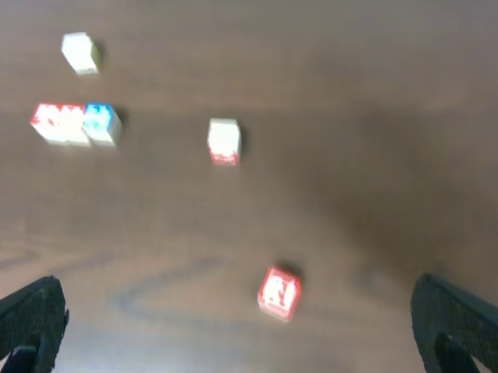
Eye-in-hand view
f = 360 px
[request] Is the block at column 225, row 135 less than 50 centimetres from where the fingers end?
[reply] Yes
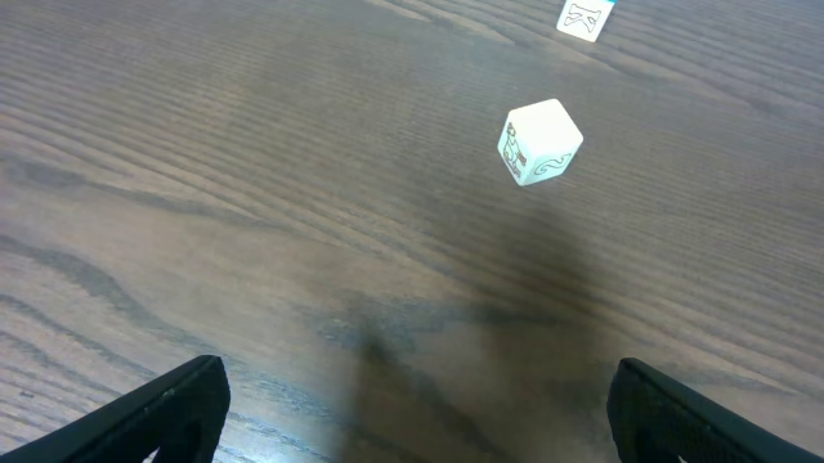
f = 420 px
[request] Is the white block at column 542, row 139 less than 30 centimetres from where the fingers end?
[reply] Yes
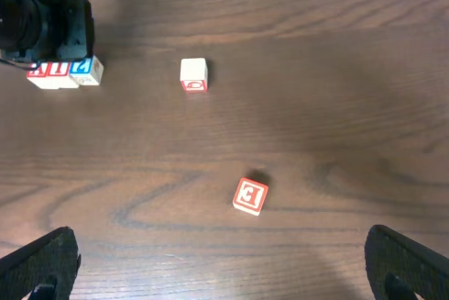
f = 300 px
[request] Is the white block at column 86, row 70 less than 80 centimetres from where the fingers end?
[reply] Yes
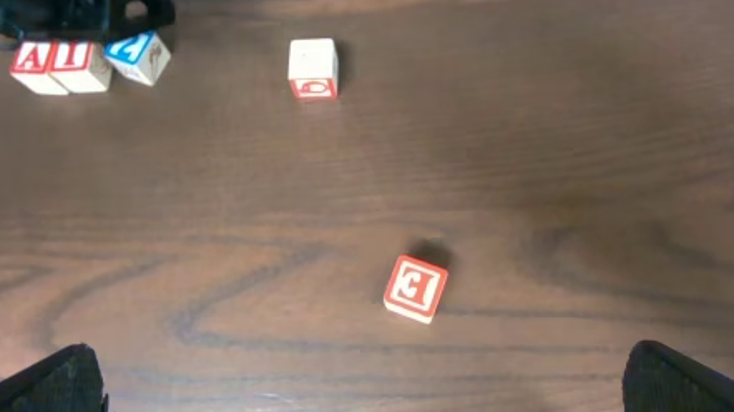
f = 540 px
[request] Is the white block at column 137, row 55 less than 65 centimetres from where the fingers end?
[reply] Yes
